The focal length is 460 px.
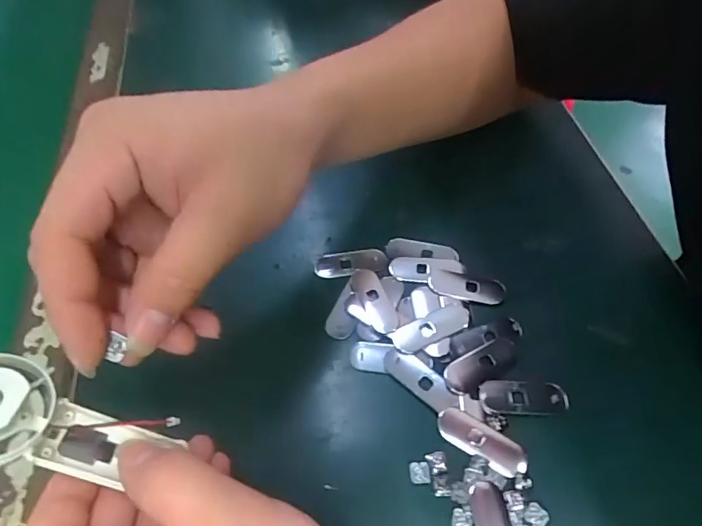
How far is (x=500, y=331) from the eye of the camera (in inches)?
11.56

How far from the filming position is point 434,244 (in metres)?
0.332

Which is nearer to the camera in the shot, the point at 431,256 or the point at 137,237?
the point at 137,237

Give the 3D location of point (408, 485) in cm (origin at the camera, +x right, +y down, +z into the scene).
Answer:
(3.1, 11.9, 24.7)

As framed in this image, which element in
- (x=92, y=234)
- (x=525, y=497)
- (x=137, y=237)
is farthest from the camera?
(x=525, y=497)

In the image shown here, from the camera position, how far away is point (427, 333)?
294 millimetres

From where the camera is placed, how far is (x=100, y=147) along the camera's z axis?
0.568 feet

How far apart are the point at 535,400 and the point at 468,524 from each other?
0.260ft

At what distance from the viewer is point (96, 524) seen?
0.185 metres

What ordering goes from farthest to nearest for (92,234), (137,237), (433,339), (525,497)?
1. (433,339)
2. (525,497)
3. (137,237)
4. (92,234)

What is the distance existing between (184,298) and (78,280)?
3.8 cm

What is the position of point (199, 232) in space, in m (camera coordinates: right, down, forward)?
(-0.060, -0.012, 0.183)

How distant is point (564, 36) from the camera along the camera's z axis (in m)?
0.310

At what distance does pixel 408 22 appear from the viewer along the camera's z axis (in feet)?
0.972

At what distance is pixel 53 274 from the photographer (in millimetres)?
164

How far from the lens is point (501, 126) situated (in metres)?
0.374

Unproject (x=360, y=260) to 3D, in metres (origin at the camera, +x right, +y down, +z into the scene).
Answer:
(0.007, -0.001, 0.325)

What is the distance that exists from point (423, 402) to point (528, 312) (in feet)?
0.311

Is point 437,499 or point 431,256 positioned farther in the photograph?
point 431,256

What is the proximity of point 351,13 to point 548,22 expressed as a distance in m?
0.314

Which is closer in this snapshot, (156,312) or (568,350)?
(156,312)

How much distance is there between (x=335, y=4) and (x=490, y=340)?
44.4cm

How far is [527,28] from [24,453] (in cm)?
37.1
